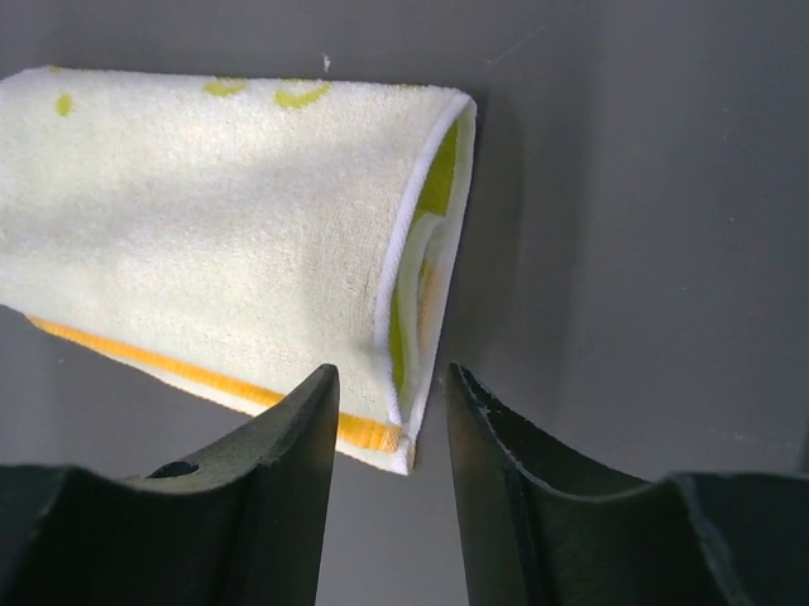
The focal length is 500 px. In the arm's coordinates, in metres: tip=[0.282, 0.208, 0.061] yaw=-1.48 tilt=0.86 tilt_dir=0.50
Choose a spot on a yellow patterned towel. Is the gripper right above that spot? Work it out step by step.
Yellow patterned towel: at (231, 236)
Where the gripper would land: (443, 348)
Offset right in the image ≈ -0.068 m
Offset up in the image ≈ 0.041 m
Image right, in the arm's axes = (cos(yaw), sin(yaw)) = (cos(-1.48), sin(-1.48)) = (0.091, -0.996)
Image up, in the arm's axes = (-sin(yaw), cos(yaw)) = (0.996, 0.091)
Move = offset right × image right + offset up × image up = -0.068 × (0.091, -0.996) + 0.041 × (0.996, 0.091) = (0.035, 0.071) m
Goal = tip + move = (0.282, 0.208) + (0.035, 0.071) = (0.317, 0.279) m
Distance to move = √(0.035² + 0.071²) = 0.079 m
Lined up (within 0.02 m)? 0.079 ≥ 0.02, so no
